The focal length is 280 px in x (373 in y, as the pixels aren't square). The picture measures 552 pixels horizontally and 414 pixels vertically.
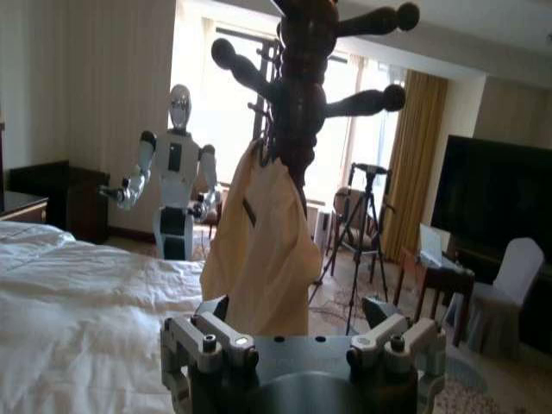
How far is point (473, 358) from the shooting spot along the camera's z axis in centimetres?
275.2

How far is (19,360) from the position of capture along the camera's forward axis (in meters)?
0.929

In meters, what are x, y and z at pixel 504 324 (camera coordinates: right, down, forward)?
(2.299, 0.847, 2.821)

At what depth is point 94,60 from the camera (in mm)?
3219

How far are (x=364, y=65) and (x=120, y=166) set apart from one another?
11.895 feet

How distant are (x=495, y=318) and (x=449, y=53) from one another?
234.1cm

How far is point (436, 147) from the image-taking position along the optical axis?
173.26 inches

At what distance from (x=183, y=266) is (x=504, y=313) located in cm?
311.1

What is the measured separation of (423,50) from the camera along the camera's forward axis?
3.376 meters

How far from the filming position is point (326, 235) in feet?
11.401

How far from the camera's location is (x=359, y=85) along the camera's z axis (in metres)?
4.329

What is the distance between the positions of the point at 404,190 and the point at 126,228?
13.424ft

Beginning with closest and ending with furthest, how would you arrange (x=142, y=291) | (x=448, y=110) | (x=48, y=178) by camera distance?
(x=142, y=291) → (x=48, y=178) → (x=448, y=110)

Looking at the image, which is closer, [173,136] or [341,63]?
[173,136]

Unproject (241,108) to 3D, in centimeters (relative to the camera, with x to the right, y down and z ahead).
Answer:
(-58.8, -126.2, 449.5)

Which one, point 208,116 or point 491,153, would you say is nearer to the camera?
point 491,153

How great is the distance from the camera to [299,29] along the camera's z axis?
1.326ft

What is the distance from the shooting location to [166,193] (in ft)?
6.357

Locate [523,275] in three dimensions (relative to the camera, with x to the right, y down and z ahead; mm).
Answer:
(2512, 475, 2834)

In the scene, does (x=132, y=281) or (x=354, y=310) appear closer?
(x=132, y=281)

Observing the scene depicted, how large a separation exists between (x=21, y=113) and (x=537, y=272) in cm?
513.0

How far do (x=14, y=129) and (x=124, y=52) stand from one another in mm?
1243

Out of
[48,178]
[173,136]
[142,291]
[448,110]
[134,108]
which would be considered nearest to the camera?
[142,291]
